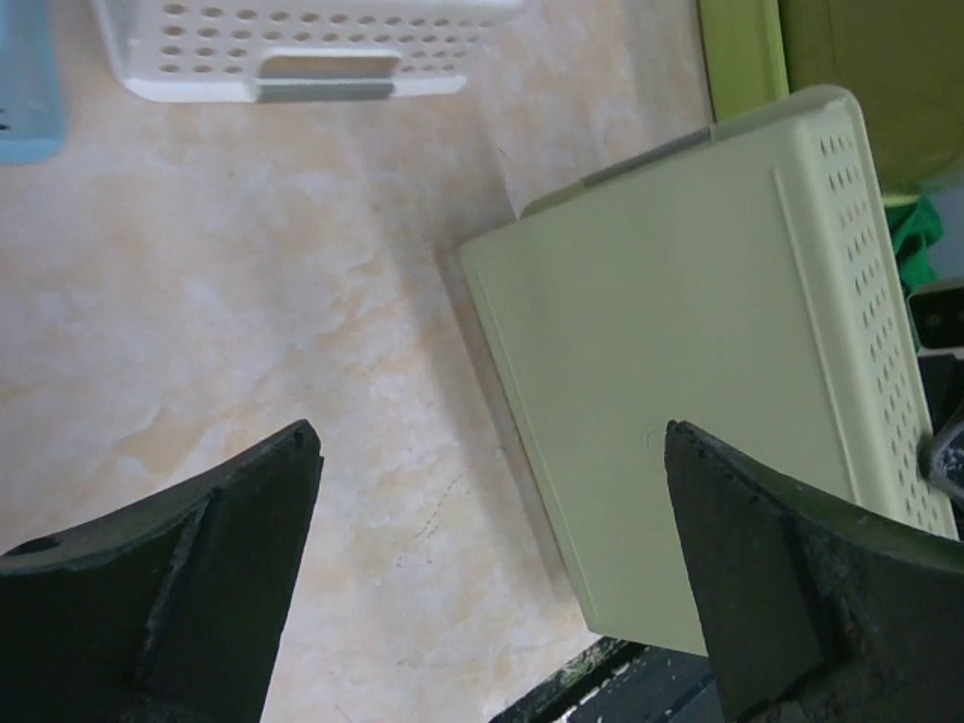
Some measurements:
> Would the part of the blue basket at [32, 106] survive a crop that discards the right half of the image?
Yes
> Drag the blue basket at [32, 106] horizontally toward the nearest side edge of the frame. Which of its sides is at the front, left or right?
Left
